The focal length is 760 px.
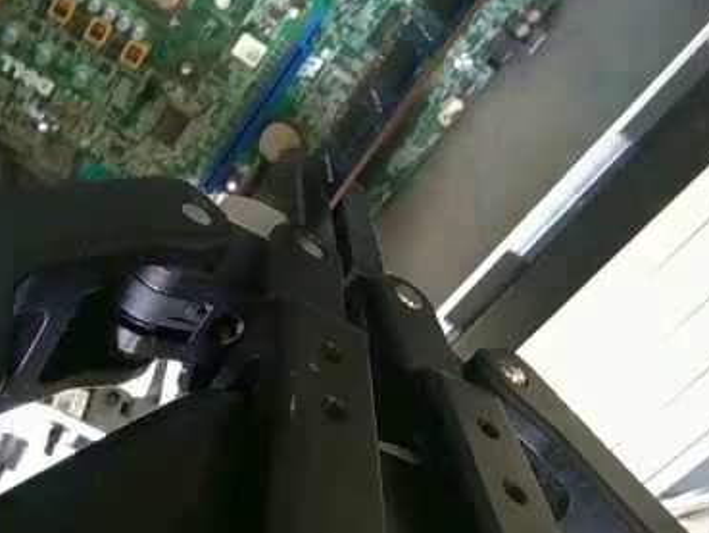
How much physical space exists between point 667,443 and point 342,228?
1.471ft

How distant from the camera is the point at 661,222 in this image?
22.1 cm

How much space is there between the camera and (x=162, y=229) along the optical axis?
4.16 inches

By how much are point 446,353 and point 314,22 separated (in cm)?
25.5

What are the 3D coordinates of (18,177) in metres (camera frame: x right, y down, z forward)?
(-0.140, -0.037, 0.304)

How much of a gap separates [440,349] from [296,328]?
0.03 meters

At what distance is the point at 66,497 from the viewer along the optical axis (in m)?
0.07

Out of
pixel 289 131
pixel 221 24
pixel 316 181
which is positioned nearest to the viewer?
pixel 316 181

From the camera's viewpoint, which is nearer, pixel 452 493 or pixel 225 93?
pixel 452 493

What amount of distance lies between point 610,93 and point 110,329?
21.8cm

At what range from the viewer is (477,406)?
0.316 feet

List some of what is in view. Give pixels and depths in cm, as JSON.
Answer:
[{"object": "ram", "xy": [454, 2], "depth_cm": 14.1}]

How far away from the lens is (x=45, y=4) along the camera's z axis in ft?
1.07

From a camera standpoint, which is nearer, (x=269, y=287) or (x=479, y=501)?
(x=479, y=501)

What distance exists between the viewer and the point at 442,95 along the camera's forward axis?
361 millimetres

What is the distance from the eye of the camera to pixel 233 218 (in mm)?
126

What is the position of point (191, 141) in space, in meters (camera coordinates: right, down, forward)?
(-0.080, -0.061, 0.366)

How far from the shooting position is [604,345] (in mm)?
468
